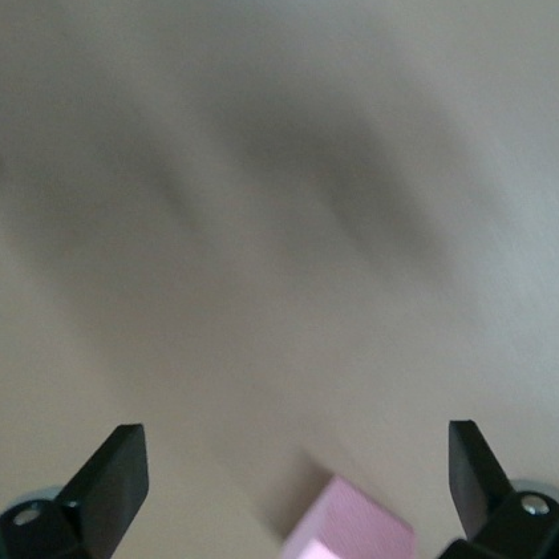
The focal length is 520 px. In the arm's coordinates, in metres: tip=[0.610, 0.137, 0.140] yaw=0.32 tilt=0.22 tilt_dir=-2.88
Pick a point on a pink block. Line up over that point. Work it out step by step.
Pink block: at (345, 525)
Where the gripper would land: (364, 318)
Error right in the picture ≈ -0.005 m
Error up in the picture ≈ -0.107 m
Picture right, in the arm's axes = (cos(yaw), sin(yaw)) = (cos(0.32), sin(0.32)) = (0.949, 0.315)
Picture up, in the arm's axes = (-sin(yaw), cos(yaw)) = (-0.315, 0.949)
Move = error right * picture right + error up * picture up = -0.005 * (0.949, 0.315) + (-0.107) * (-0.315, 0.949) = (0.029, -0.103) m
New position = tip + move = (0.610, 0.137) + (0.029, -0.103) = (0.639, 0.034) m
Length of the move = sqrt(0.029^2 + (-0.103)^2) = 0.107 m
Lined up before the move (within 0.02 m)? 0.107 >= 0.02, so no
